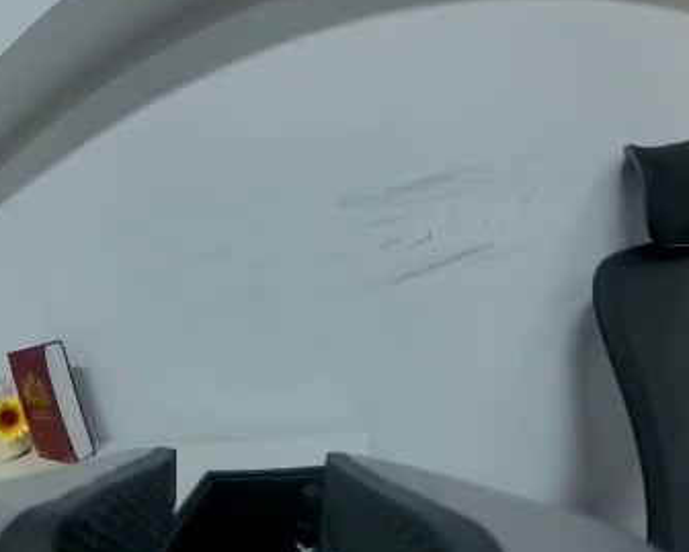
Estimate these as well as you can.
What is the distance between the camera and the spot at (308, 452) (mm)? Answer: 370 mm
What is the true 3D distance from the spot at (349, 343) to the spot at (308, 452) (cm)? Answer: 15.4 cm
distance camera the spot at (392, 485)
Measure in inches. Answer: 2.7 in
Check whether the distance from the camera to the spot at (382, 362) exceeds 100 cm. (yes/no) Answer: No
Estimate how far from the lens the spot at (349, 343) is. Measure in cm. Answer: 41.1 cm
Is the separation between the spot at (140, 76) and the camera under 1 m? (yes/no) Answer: Yes
